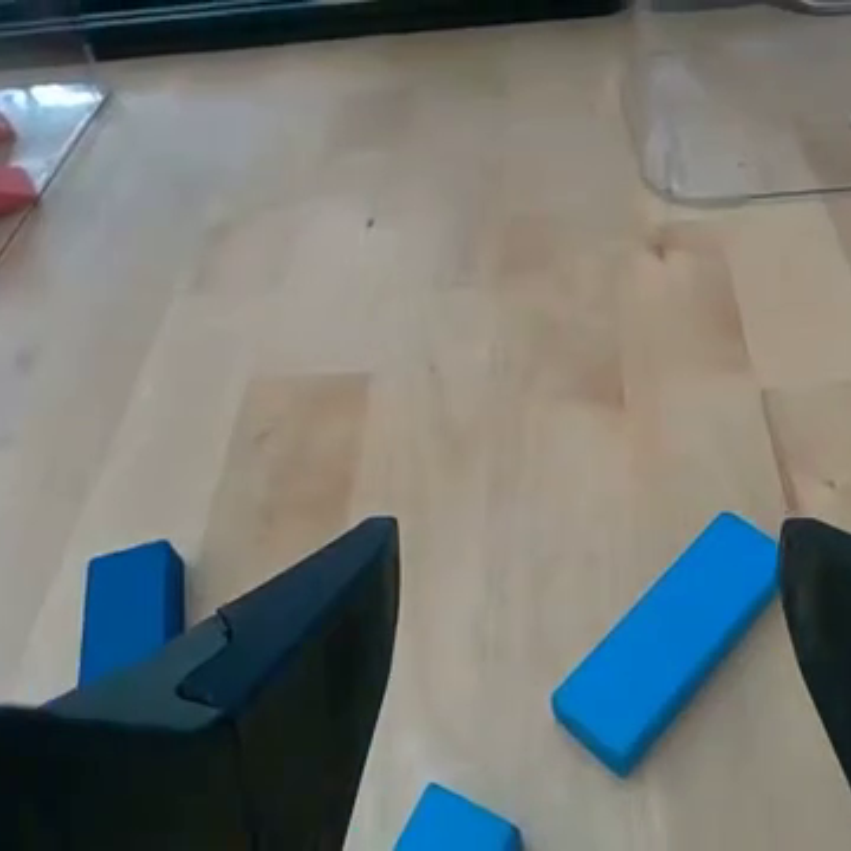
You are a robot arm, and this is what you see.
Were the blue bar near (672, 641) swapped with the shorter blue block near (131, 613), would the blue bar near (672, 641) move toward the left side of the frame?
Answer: yes
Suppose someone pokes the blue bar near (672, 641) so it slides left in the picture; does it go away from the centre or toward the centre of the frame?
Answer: toward the centre
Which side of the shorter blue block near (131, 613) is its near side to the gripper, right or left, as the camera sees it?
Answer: right
